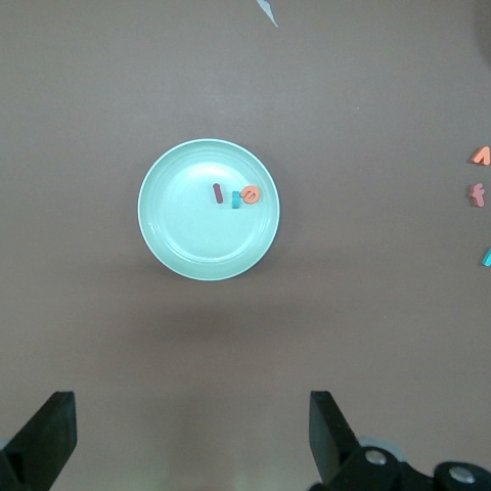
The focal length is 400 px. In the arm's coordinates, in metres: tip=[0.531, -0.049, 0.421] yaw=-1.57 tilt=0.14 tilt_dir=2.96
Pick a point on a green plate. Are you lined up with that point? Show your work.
Green plate: pixel (210, 240)
Where the gripper would land: (219, 228)
Offset right in the picture ≈ -0.013 m
Offset up in the picture ≈ -0.018 m
Picture right, in the arm's axes = (cos(yaw), sin(yaw)) = (cos(-1.57), sin(-1.57)) = (0.001, -1.000)
Picture up, in the arm's axes = (-sin(yaw), cos(yaw)) = (1.000, 0.001)
Move = offset right · picture right + offset up · picture up = -0.013 · (0.001, -1.000) + (-0.018) · (1.000, 0.001) = (-0.018, 0.013) m
Goal = tip + move = (0.531, -0.049) + (-0.018, 0.013) = (0.513, -0.036) m
Distance to move = √((-0.018)² + 0.013²) = 0.022 m
Lined up (within 0.02 m)? 0.022 ≥ 0.02, so no
